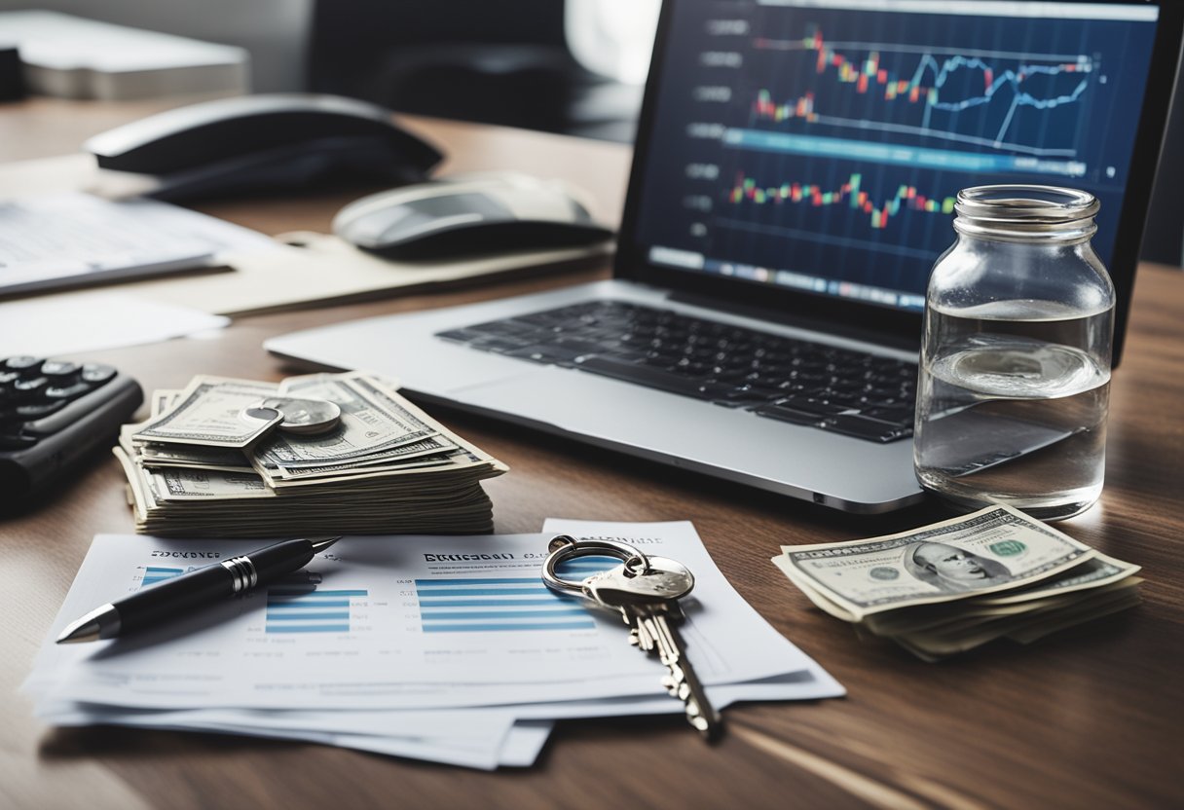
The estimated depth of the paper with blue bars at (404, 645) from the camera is 63.5 centimeters.
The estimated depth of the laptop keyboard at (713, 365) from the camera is 88.2 centimeters.
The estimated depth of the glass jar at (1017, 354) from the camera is 74.1 centimeters.
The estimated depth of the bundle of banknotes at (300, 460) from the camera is 71.7 centimeters.
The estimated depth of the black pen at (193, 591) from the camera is 64.6 centimeters.
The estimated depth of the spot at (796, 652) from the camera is 63.6 centimeters.
